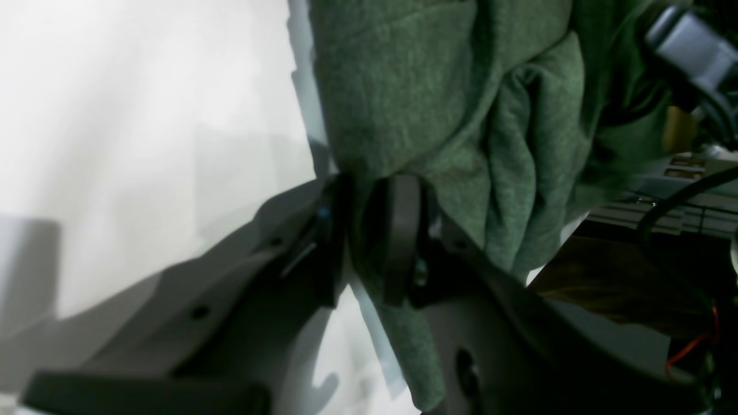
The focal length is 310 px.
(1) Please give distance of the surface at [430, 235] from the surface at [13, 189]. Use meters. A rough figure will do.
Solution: 0.10 metres
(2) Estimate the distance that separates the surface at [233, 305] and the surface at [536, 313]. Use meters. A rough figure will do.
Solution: 0.06 metres
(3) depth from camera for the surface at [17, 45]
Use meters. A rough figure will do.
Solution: 0.06 metres
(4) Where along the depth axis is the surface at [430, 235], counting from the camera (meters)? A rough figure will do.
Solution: 0.09 metres
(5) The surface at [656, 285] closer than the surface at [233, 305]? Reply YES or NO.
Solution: NO
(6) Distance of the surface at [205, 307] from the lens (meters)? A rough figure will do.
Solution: 0.06 metres
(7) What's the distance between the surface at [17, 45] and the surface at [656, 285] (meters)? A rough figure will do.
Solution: 0.91 metres
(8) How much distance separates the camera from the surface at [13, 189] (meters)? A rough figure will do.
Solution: 0.07 metres
